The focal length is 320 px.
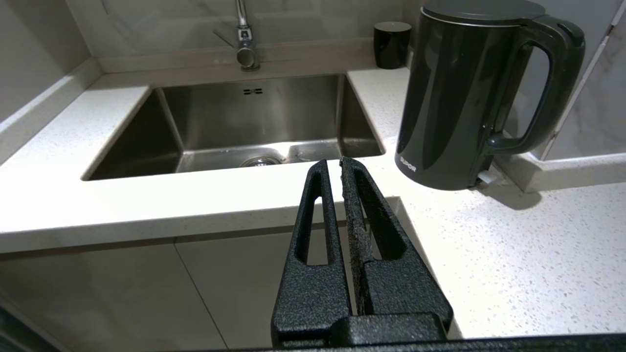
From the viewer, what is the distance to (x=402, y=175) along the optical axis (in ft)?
1.595

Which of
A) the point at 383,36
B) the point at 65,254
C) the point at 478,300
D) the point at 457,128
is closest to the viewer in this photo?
the point at 478,300

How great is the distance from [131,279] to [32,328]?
0.873ft

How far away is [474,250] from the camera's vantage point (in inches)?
14.85

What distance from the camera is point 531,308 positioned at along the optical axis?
31.9 centimetres

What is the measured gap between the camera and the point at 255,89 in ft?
2.735

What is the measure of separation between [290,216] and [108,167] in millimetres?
370

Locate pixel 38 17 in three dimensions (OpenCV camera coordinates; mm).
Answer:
(-583, -343, 670)

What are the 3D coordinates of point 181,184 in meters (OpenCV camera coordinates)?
(-0.202, 0.008, 0.484)

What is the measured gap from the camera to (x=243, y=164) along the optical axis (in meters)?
0.885

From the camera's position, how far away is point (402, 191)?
1.508 ft

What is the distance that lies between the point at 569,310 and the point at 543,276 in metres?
0.039

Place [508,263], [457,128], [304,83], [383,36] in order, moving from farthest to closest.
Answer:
[304,83]
[383,36]
[457,128]
[508,263]

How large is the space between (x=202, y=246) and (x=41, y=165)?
32.0cm

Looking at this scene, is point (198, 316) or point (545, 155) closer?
point (545, 155)

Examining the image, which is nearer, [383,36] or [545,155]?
[545,155]

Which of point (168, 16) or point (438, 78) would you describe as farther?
point (168, 16)

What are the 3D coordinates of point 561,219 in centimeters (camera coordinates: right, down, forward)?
(32.1, 5.3, 40.4)

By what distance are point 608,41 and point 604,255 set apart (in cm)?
23.7

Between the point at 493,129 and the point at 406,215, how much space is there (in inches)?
6.11

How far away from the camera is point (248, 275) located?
55.8cm

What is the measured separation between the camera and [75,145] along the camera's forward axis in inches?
22.94

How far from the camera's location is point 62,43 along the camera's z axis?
0.731 metres
